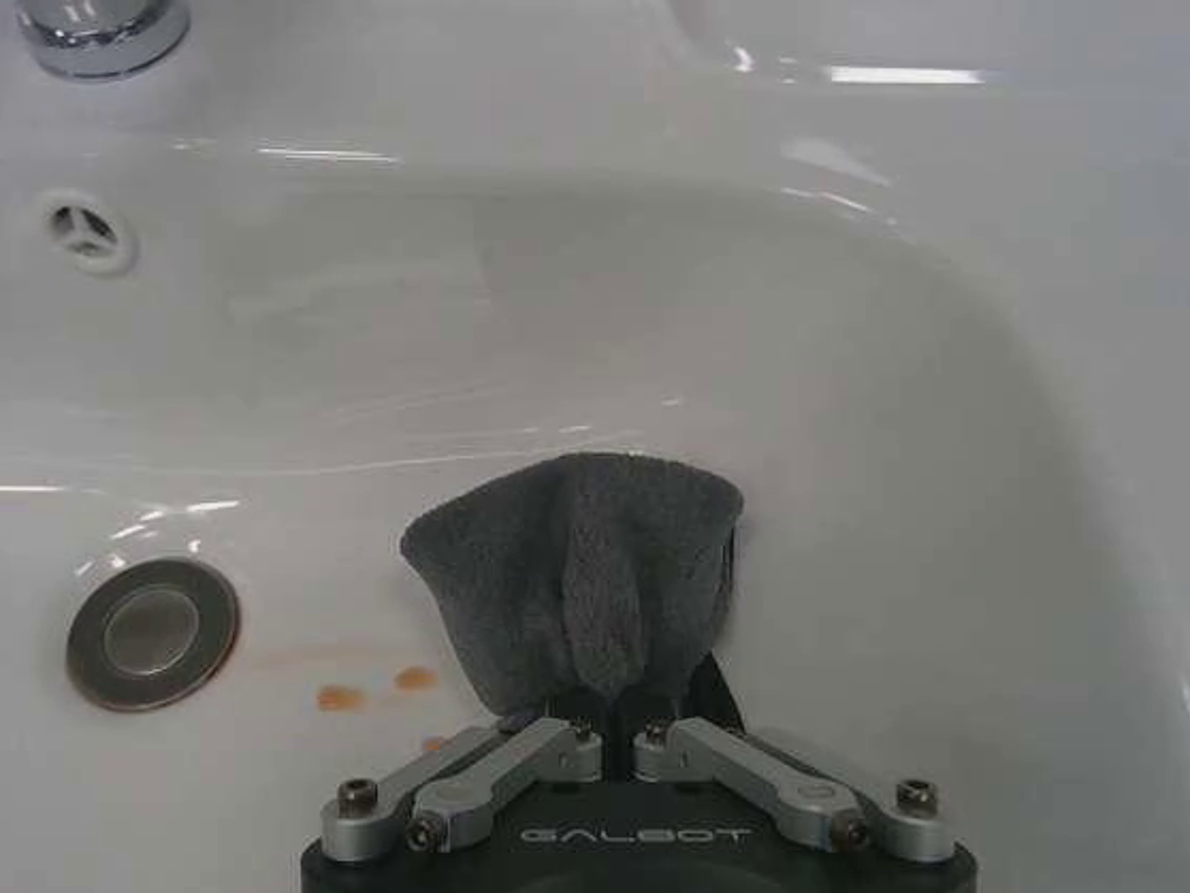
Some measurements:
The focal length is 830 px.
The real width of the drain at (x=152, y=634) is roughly 2.4 inches.
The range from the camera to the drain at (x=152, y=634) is 11.7 inches.
